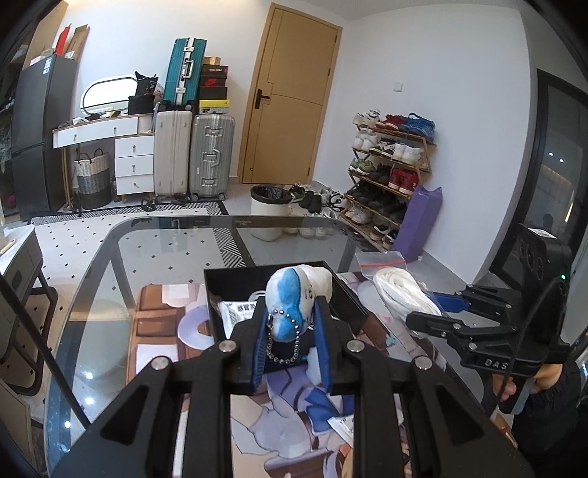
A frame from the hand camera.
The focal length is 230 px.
please estimate depth for the spot at column 377, row 377
Use feet. -> 0.2
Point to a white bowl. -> White bowl not visible
Where in the image do you see any box, and how far from the camera (in feet)? -> column 235, row 279, 0.9 feet
Find out if the spot at column 307, row 112 is farther than 10 feet from the camera
(yes/no) -> No
